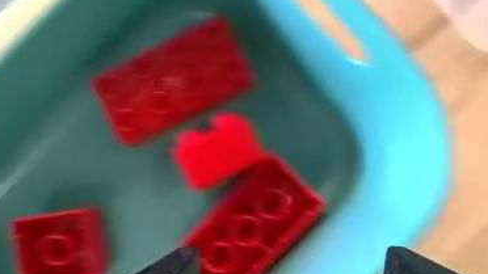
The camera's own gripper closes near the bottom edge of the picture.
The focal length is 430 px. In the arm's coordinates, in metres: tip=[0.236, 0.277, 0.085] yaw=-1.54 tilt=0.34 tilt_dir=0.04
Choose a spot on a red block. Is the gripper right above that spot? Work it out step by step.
Red block: pixel (186, 74)
Spot straight below the gripper: (286, 238)
Gap right in the image ≈ -0.043 m
Gap up in the image ≈ 0.071 m
Image right, in the arm's axes = (cos(yaw), sin(yaw)) = (cos(-1.54), sin(-1.54)) = (0.031, -1.000)
Image up, in the arm's axes = (-sin(yaw), cos(yaw)) = (1.000, 0.031)
Move = gap right · image right + gap up · image up = -0.043 · (0.031, -1.000) + 0.071 · (1.000, 0.031) = (0.070, 0.045) m
Goal = tip + move = (0.236, 0.277) + (0.070, 0.045) = (0.306, 0.322) m
Length of the move = √(0.070² + 0.045²) = 0.083 m
Lined up (within 0.02 m)? 0.083 ≥ 0.02, so no
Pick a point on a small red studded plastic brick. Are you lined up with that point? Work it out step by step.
Small red studded plastic brick: pixel (58, 237)
Spot straight below the gripper: (286, 238)
Gap right in the image ≈ -0.098 m
Gap up in the image ≈ 0.001 m
Image right, in the arm's axes = (cos(yaw), sin(yaw)) = (cos(-1.54), sin(-1.54)) = (0.031, -1.000)
Image up, in the arm's axes = (-sin(yaw), cos(yaw)) = (1.000, 0.031)
Move = gap right · image right + gap up · image up = -0.098 · (0.031, -1.000) + 0.001 · (1.000, 0.031) = (-0.002, 0.098) m
Goal = tip + move = (0.236, 0.277) + (-0.002, 0.098) = (0.234, 0.375) m
Length of the move = √((-0.002)² + 0.098²) = 0.098 m
Lined up (within 0.02 m)? 0.098 ≥ 0.02, so no
